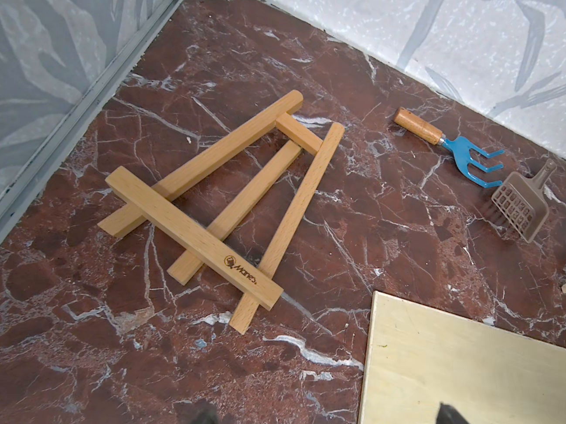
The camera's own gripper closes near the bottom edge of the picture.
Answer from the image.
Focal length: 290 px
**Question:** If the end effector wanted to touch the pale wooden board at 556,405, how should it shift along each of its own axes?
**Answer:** right 0.303 m, down 0.250 m, forward 0.198 m

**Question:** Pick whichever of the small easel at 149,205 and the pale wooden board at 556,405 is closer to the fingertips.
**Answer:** small easel

